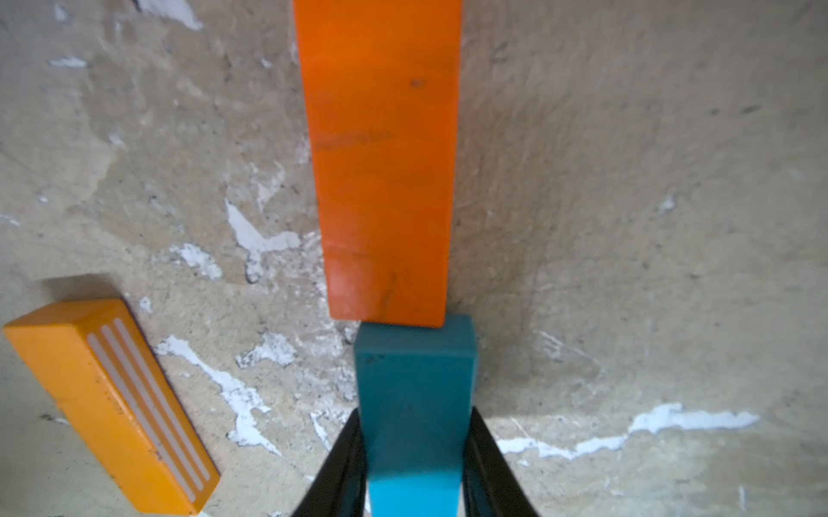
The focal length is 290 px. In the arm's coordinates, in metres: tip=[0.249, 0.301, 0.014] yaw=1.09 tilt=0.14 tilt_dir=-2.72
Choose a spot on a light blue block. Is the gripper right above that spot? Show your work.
Light blue block: at (415, 381)
Where the gripper would land: (413, 422)
Offset right in the picture ~ 0.002 m
Offset up in the picture ~ 0.029 m
Picture right, in the arm's axes = (cos(yaw), sin(yaw)) = (cos(1.09), sin(1.09)) = (0.462, 0.887)
Picture up, in the arm's axes = (-sin(yaw), cos(yaw)) = (-0.887, 0.462)
Move = offset right * picture right + offset up * picture up = 0.002 * (0.462, 0.887) + 0.029 * (-0.887, 0.462) = (-0.025, 0.015) m
Goal = tip + move = (0.249, 0.301) + (-0.025, 0.015) = (0.224, 0.316) m
Length of the move = sqrt((-0.025)**2 + 0.015**2) = 0.029 m
Lined up (within 0.02 m)? 0.029 >= 0.02, so no
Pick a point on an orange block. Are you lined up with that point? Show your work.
Orange block: at (381, 156)
Where the gripper would land: (413, 422)
Offset right in the picture ~ -0.005 m
Offset up in the picture ~ 0.077 m
Picture right, in the arm's axes = (cos(yaw), sin(yaw)) = (cos(1.09), sin(1.09)) = (0.462, 0.887)
Picture up, in the arm's axes = (-sin(yaw), cos(yaw)) = (-0.887, 0.462)
Move = offset right * picture right + offset up * picture up = -0.005 * (0.462, 0.887) + 0.077 * (-0.887, 0.462) = (-0.071, 0.031) m
Goal = tip + move = (0.249, 0.301) + (-0.071, 0.031) = (0.178, 0.332) m
Length of the move = sqrt((-0.071)**2 + 0.031**2) = 0.077 m
Lined up (within 0.02 m)? 0.077 >= 0.02, so no
